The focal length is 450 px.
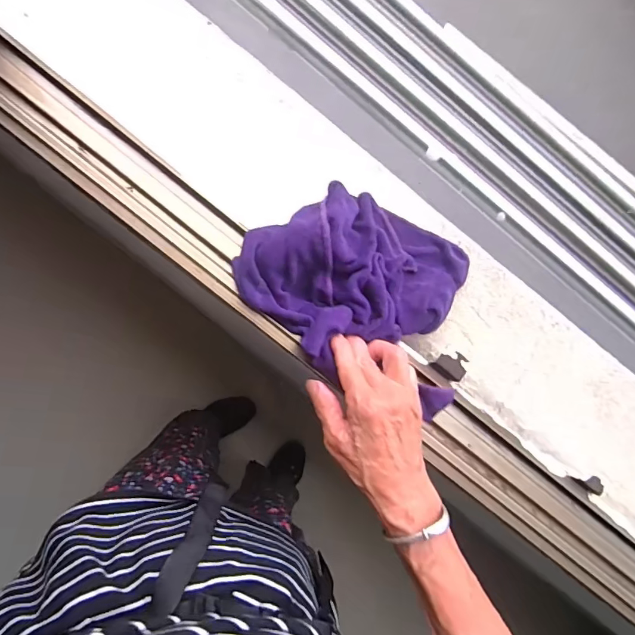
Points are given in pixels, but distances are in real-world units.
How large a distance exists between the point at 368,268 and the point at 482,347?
152mm

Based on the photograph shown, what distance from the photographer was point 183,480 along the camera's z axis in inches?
20.19

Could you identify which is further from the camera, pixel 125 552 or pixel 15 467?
pixel 15 467

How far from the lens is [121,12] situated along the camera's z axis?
445mm

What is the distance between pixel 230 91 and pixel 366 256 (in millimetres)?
216

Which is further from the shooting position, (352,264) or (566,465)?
(566,465)

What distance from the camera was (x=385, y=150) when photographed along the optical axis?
525 mm

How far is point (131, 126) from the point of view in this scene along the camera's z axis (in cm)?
42.4

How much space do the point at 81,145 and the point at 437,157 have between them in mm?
362

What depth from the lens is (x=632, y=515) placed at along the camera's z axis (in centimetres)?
46.7

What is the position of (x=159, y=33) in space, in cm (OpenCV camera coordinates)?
(-15.5, -27.9, 44.8)

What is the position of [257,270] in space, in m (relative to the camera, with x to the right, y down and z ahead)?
(-0.051, -0.040, 0.390)

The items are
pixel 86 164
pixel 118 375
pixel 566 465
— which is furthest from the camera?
pixel 118 375

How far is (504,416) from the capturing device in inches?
18.08

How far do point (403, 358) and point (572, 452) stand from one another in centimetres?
23.0

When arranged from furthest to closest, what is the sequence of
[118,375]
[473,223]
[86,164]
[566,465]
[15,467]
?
1. [118,375]
2. [15,467]
3. [473,223]
4. [566,465]
5. [86,164]

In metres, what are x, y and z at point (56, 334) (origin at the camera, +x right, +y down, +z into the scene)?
(-0.844, 0.055, 1.449)

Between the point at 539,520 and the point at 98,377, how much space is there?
1413mm

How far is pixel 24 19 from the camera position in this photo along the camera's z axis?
0.422 meters

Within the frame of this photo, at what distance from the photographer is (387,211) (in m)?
0.464

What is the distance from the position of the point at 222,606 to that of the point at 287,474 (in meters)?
0.881

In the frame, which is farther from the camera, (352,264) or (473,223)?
(473,223)

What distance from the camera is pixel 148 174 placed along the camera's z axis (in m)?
0.418
